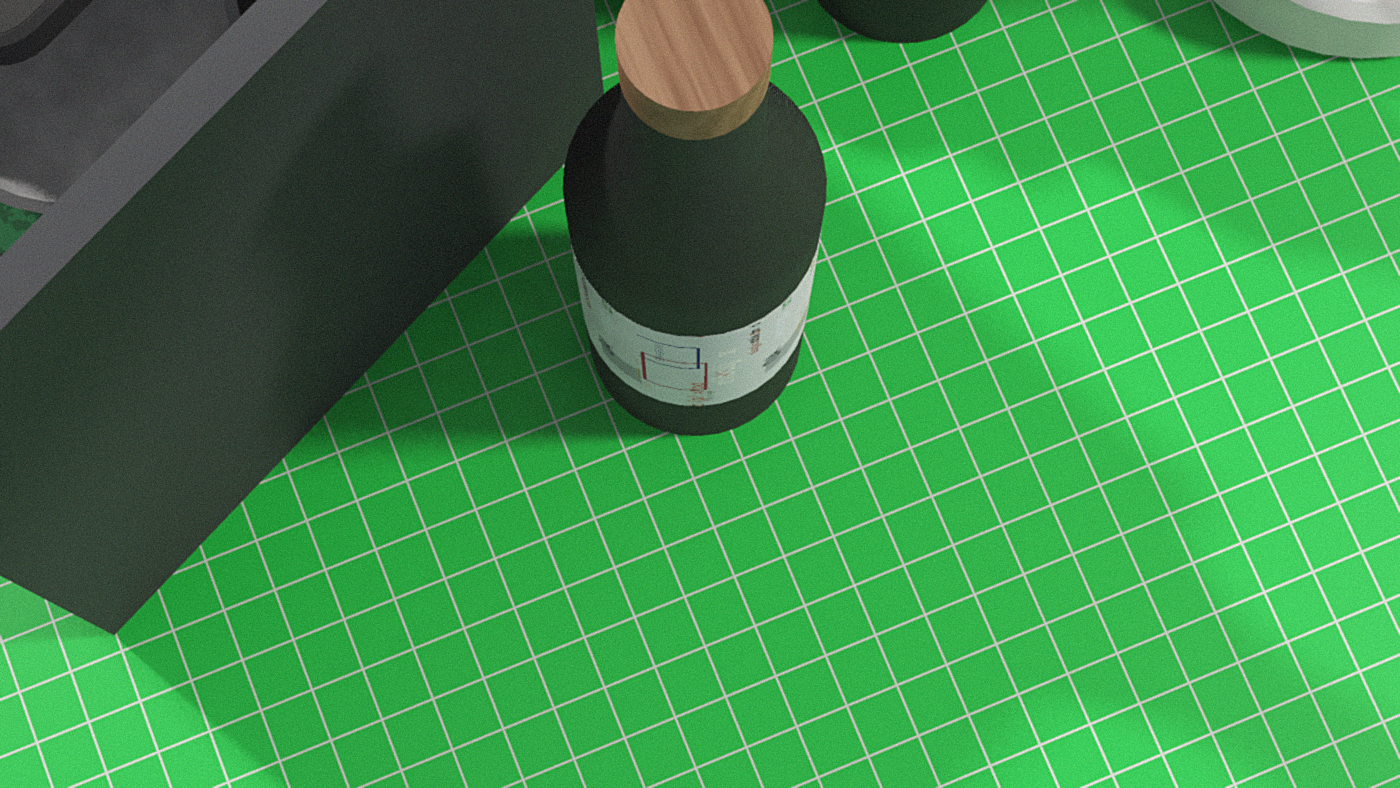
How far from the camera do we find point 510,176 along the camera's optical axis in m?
0.667

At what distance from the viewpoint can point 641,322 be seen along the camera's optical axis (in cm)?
57.0

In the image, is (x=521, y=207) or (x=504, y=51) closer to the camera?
(x=504, y=51)

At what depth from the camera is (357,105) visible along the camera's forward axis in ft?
1.749

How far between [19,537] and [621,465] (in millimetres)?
184

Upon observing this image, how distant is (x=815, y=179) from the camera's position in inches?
21.57

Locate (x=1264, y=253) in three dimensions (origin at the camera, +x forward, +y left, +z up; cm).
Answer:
(69.6, -16.0, 4.0)

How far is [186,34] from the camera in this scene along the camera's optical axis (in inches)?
22.71

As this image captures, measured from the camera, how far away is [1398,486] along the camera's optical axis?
68.1 centimetres

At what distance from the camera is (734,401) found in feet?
2.130

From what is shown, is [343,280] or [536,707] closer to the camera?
[343,280]

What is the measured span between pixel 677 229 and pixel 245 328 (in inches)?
4.63

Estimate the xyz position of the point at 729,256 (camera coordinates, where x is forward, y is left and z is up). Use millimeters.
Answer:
(534, -6, 30)

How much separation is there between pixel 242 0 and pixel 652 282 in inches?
8.85

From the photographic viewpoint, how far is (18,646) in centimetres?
67.1

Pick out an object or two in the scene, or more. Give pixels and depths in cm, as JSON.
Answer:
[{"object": "bottle", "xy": [694, 217], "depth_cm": 51.9}]

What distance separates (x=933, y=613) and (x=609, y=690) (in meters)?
0.091
